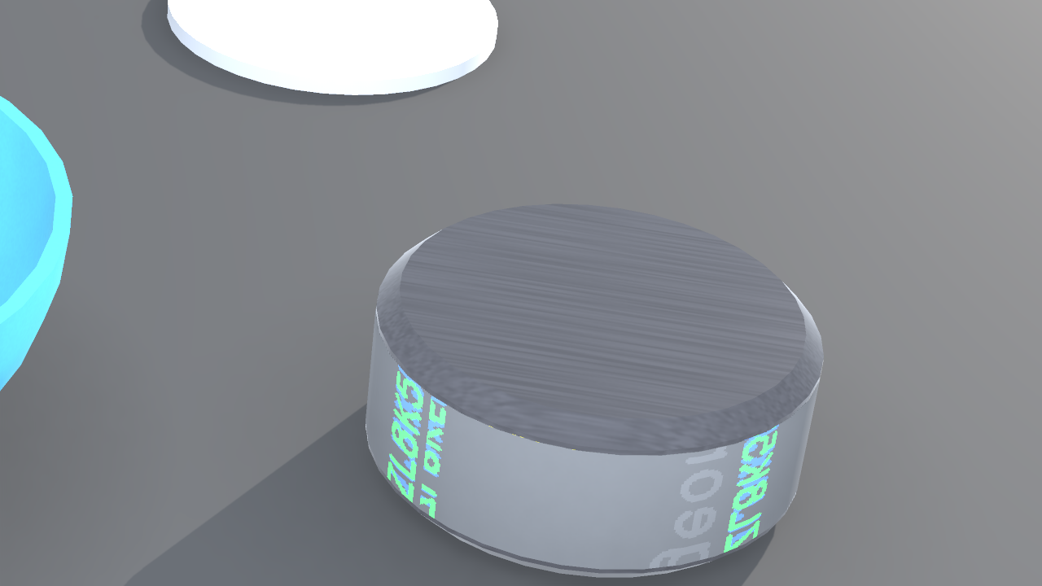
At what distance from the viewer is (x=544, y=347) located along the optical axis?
1.420 feet

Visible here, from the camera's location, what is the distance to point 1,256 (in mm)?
452

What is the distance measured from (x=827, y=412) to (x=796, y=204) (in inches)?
3.52

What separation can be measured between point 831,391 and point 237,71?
7.20 inches

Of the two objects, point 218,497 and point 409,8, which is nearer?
point 218,497

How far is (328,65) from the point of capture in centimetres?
59.5

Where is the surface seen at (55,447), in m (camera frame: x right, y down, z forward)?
(-0.088, 0.029, 0.450)

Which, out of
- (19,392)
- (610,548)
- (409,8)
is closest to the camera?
(610,548)

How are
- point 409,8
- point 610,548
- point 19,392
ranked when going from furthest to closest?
1. point 409,8
2. point 19,392
3. point 610,548

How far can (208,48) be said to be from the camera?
1.957 ft

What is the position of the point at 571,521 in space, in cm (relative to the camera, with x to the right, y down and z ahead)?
(0.9, 4.0, 42.2)

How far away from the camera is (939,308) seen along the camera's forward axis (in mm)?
531

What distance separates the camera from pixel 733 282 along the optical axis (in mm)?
461

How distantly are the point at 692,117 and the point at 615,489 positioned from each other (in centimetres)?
20.1

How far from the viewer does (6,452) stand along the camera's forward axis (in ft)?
1.465

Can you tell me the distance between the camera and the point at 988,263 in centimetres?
55.2

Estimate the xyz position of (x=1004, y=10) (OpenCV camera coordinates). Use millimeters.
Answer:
(139, -81, 683)

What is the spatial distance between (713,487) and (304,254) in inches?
5.28

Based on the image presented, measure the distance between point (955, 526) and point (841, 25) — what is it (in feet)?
0.769

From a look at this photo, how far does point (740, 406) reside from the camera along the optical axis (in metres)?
0.424

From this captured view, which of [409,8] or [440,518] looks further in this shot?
[409,8]

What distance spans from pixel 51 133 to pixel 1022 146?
24.3 centimetres
